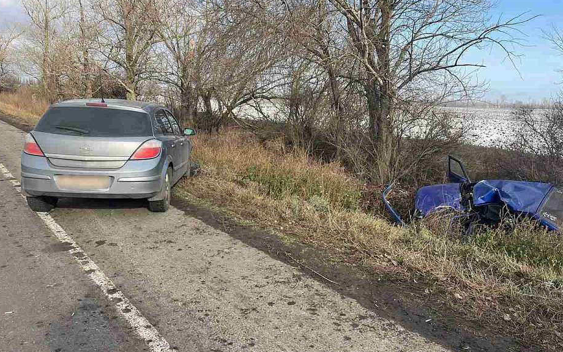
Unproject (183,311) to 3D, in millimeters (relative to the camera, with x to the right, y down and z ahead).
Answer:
(-827, 1153, 3419)

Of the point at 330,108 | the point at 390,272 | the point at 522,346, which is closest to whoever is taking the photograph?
the point at 522,346

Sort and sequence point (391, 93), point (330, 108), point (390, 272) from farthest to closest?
point (330, 108) > point (391, 93) > point (390, 272)

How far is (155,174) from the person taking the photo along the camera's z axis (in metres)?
5.72

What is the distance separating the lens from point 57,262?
4299 mm

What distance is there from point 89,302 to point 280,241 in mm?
2353

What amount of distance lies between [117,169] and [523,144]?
9137 millimetres

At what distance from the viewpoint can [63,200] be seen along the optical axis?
21.3 feet

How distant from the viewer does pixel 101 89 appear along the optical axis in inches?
667

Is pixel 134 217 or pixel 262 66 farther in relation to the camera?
pixel 262 66

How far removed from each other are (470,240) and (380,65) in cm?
480

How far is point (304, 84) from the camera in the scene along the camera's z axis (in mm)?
10996

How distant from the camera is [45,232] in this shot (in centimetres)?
517

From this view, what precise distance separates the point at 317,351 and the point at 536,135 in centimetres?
915

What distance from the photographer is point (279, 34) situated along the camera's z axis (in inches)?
340

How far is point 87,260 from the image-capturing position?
439cm

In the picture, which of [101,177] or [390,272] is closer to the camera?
[390,272]

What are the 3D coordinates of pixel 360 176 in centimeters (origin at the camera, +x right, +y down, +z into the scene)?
(184, 1, 937)

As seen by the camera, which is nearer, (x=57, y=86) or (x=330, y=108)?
(x=330, y=108)

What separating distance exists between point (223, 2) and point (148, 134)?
5.36 meters

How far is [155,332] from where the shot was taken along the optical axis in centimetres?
310

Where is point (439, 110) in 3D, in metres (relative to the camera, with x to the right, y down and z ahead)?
(3.53, -1.47, 8.98)

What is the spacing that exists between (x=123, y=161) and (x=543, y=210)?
5.49 m
